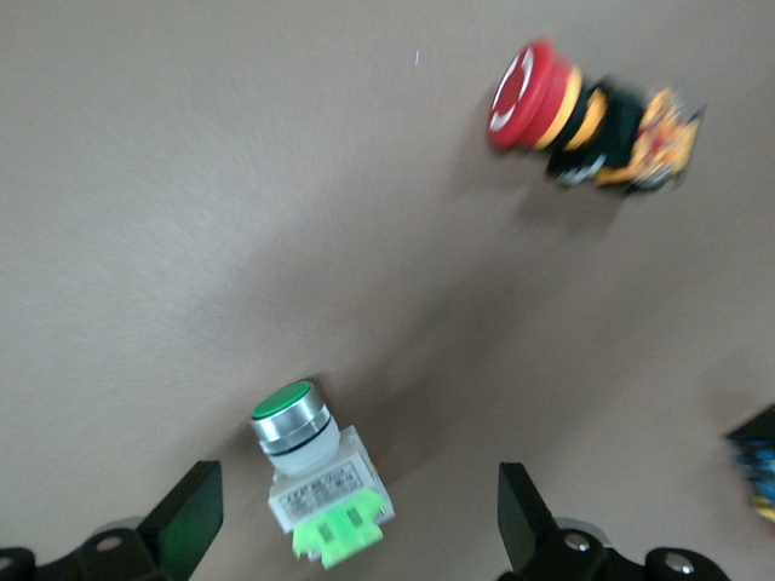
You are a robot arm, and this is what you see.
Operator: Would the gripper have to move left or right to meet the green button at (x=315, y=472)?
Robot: Left.
